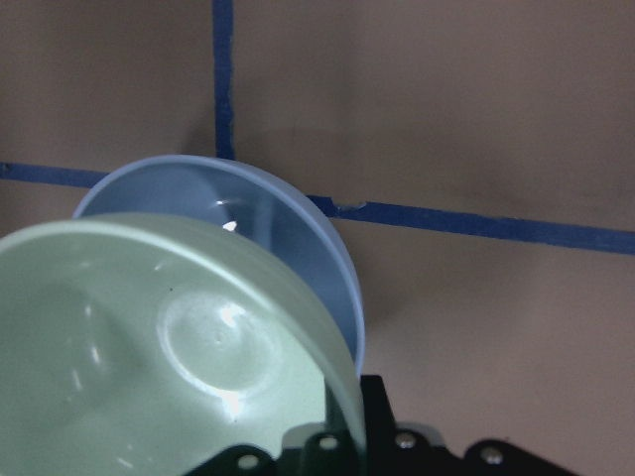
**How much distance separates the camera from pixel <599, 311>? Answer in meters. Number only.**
0.202

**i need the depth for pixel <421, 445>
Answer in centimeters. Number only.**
11.1

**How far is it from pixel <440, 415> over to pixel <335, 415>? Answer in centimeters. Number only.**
13.1

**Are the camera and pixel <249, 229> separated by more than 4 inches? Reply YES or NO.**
YES

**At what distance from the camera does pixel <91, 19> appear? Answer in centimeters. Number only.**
22.2

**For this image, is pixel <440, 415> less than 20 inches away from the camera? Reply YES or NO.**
YES

